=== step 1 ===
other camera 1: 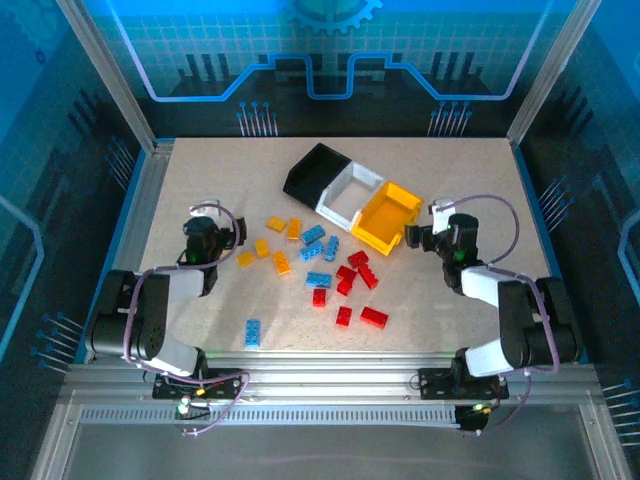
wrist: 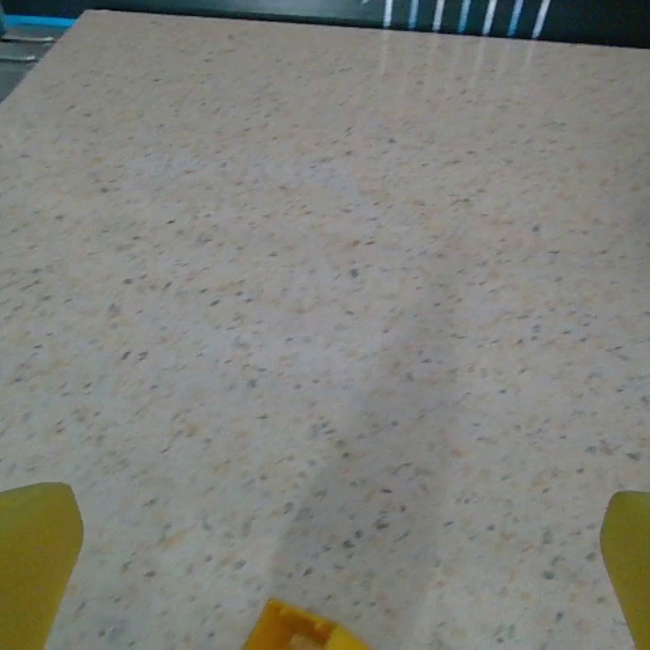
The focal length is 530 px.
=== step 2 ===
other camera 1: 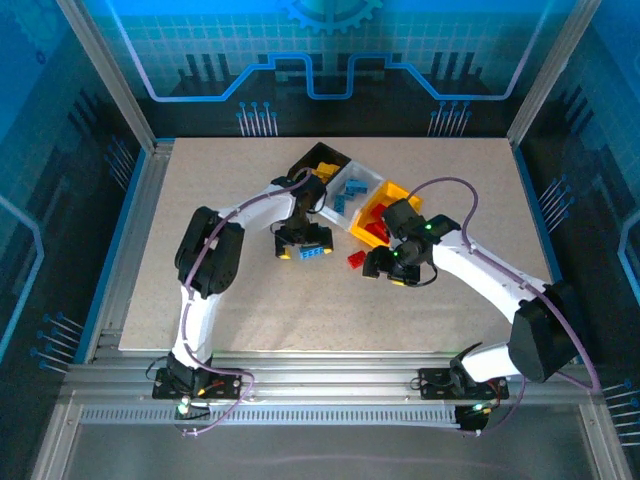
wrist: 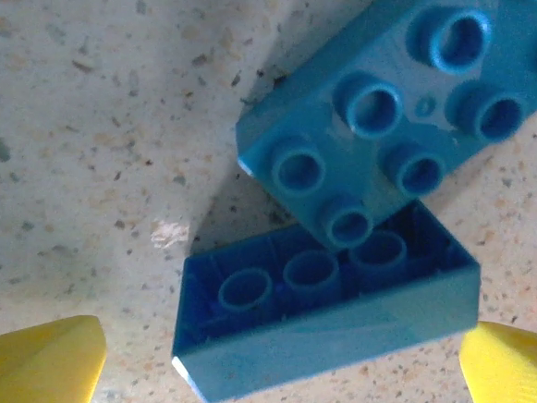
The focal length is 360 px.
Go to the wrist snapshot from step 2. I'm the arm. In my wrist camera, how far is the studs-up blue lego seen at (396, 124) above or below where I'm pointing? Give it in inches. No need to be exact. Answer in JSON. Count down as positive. {"down_in": -2}
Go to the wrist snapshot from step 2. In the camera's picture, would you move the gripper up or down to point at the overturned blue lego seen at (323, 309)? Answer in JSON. {"answer": "up"}
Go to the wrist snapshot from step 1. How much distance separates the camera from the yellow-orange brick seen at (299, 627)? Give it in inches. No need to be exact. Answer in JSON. {"answer_in": 5}
